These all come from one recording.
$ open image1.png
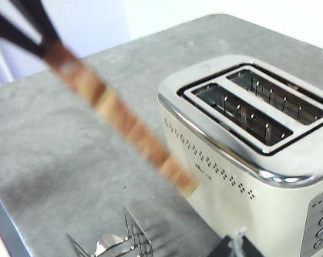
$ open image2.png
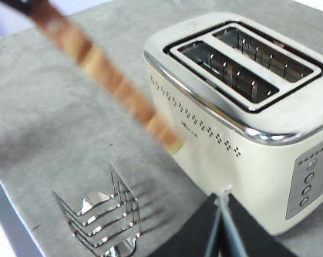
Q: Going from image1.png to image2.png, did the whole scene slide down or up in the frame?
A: up
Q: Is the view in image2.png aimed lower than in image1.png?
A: yes
